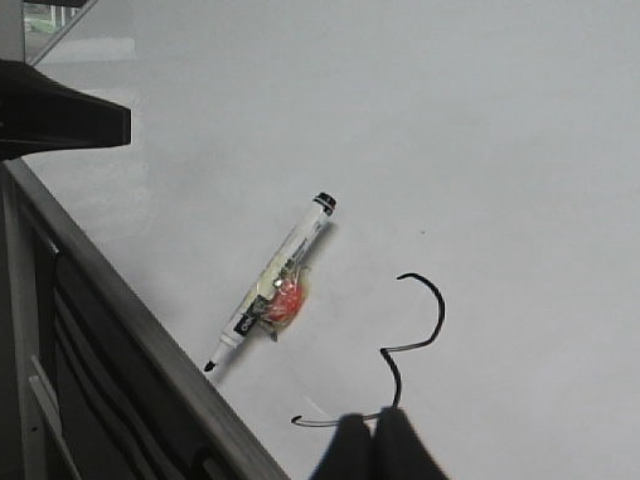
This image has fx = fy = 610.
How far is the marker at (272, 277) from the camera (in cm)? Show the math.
Physical size ≈ 13.9 cm
Edge pixels: (207, 372), (329, 196)
Size in the image = √((329 - 207)² + (372 - 196)²) = 214 px
Depth = focal length · physical size / size in the image = 610 · 13.9 / 214 = 39.6 cm
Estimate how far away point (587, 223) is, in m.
0.340
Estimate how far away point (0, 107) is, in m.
0.329
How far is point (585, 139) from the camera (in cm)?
36.6
